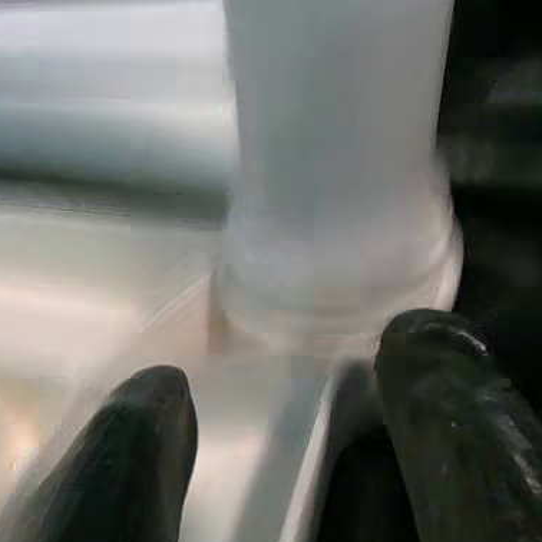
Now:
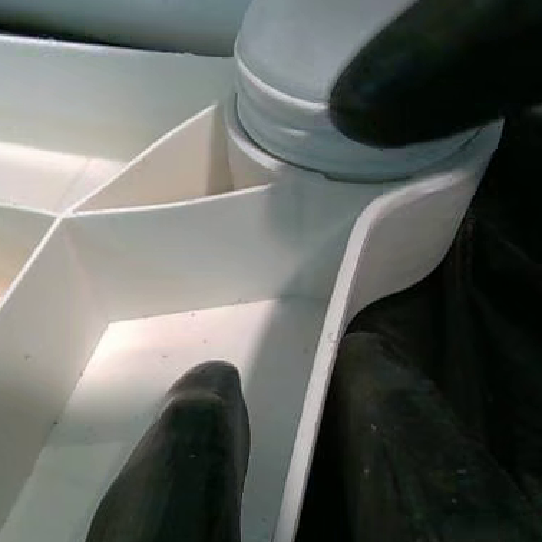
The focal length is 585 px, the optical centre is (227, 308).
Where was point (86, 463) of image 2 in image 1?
out of view
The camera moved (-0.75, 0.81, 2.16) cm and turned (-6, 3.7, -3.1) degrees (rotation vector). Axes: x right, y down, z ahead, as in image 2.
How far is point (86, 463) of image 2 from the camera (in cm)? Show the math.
Same point in image 1: out of view, so can't triangulate
Depth ≈ 12.2 cm
